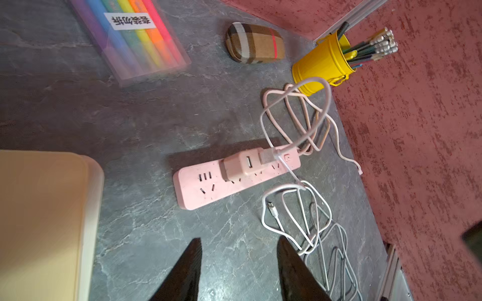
After going 230 mm forward, am I still short of the pink power strip? No
What's the left-right separation from the fingertips to the pink power strip, in millimetres? 43 mm to the left
